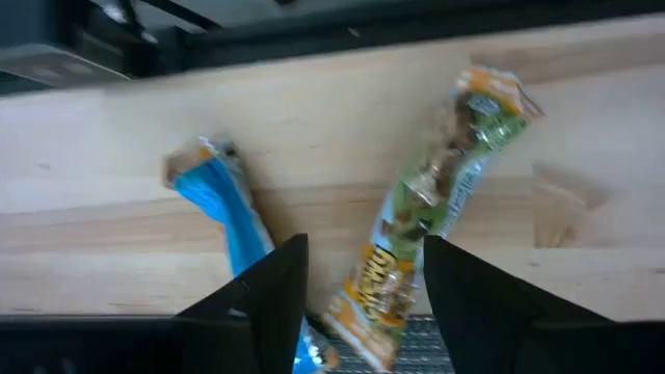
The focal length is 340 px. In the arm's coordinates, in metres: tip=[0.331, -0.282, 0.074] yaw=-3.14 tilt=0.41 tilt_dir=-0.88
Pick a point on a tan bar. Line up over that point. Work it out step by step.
Tan bar: at (431, 224)
Going straight down, the gripper lands at: (380, 233)
Offset right in the picture ≈ 0.020 m
Offset up in the picture ≈ 0.003 m
Picture right, in the arm's axes = (cos(yaw), sin(yaw)) = (cos(-3.14), sin(-3.14)) = (-1.000, -0.002)
Picture up, in the arm's axes = (-sin(yaw), cos(yaw)) = (0.002, -1.000)
Move = offset right * picture right + offset up * picture up = 0.020 * (-1.000, -0.002) + 0.003 * (0.002, -1.000) = (-0.020, -0.003) m
New position = tip + move = (0.331, -0.282) + (-0.020, -0.003) = (0.311, -0.285) m
Distance to move = sqrt((-0.020)^2 + (-0.003)^2) = 0.02022 m
Lined up already (within 0.02 m)? 0.02022 >= 0.02, so no
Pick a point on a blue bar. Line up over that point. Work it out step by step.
Blue bar: at (224, 208)
Going straight down, the gripper lands at: (380, 233)
Offset right in the picture ≈ -0.070 m
Offset up in the picture ≈ 0.009 m
Picture right, in the arm's axes = (cos(yaw), sin(yaw)) = (cos(-3.14), sin(-3.14)) = (-1.000, -0.002)
Picture up, in the arm's axes = (-sin(yaw), cos(yaw)) = (0.002, -1.000)
Move = offset right * picture right + offset up * picture up = -0.070 * (-1.000, -0.002) + 0.009 * (0.002, -1.000) = (0.070, -0.009) m
New position = tip + move = (0.331, -0.282) + (0.070, -0.009) = (0.401, -0.291) m
Distance to move = sqrt(0.070^2 + (-0.009)^2) = 0.071 m
Lined up already (within 0.02 m)? 0.071 >= 0.02, so no
